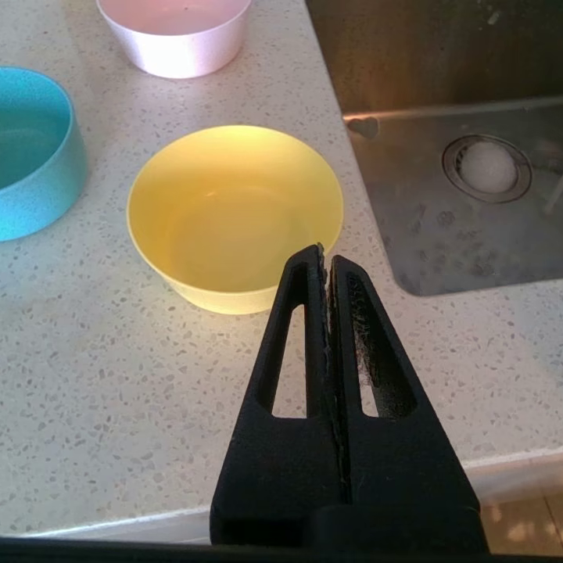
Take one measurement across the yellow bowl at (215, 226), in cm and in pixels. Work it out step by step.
Actual size ≈ 12.0 cm
Edges: (163, 278), (304, 142)
Size in the image = √((304 − 163)² + (278 − 142)²) = 196 px
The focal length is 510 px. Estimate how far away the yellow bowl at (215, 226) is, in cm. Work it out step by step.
Distance from the camera = focal length × actual size / size in the image = 510 × 12.0 / 196 = 31.2 cm
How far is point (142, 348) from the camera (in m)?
0.29
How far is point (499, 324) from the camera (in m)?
0.30
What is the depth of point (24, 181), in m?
0.29
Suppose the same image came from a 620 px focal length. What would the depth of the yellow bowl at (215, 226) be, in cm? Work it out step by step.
Distance from the camera = focal length × actual size / size in the image = 620 × 12.0 / 196 = 38.0 cm
